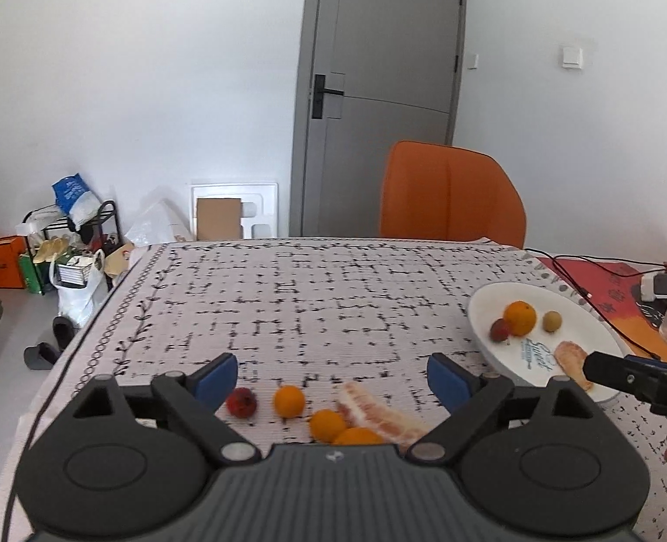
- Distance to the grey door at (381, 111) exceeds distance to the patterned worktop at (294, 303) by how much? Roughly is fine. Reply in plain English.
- It's 1.2 meters farther away.
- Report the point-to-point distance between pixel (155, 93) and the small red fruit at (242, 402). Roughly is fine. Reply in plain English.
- Looks like 1.7 meters.
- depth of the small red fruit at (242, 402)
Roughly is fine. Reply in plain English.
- About 0.2 meters.
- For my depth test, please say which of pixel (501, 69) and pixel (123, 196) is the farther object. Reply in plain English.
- Farther: pixel (123, 196)
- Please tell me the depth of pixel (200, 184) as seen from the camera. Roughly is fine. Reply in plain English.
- It's about 1.6 meters away.
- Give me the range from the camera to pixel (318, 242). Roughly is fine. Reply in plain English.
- 0.5 meters.
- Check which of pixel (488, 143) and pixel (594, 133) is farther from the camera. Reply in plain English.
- Pixel (488, 143) sits farther back.
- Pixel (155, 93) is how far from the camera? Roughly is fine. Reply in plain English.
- Pixel (155, 93) sits about 1.3 meters away.
